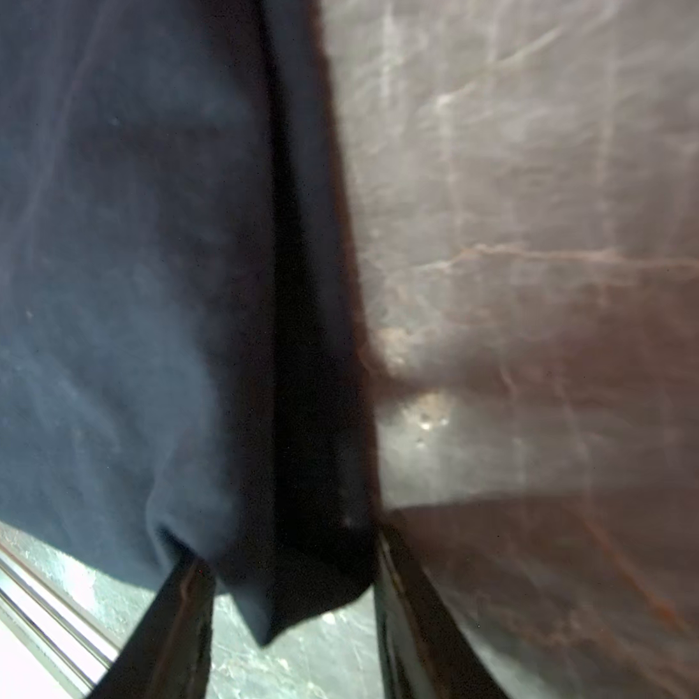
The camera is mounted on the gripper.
the dark cloth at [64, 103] height off gripper centerline, wrist view (mm; count down as positive):
-84
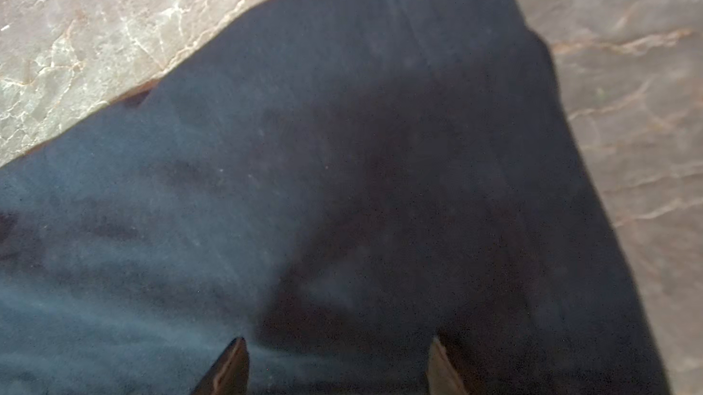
the dark cloth at [338, 196] height off gripper centerline, wrist view (mm; count down as positive):
-33
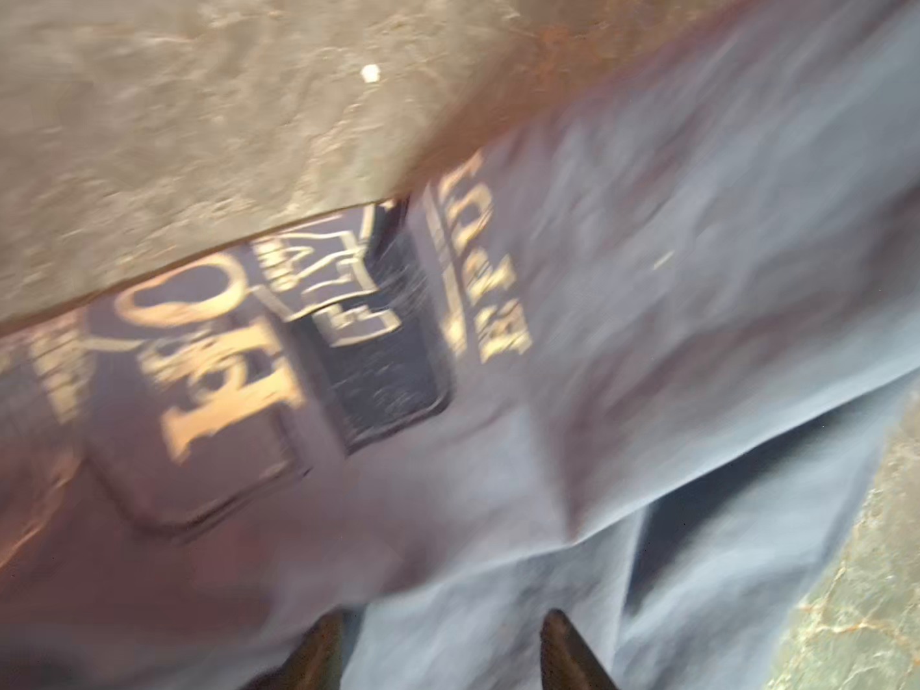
the cloth at [565, 401] height off gripper centerline, wrist view (mm; count down as positive):
-28
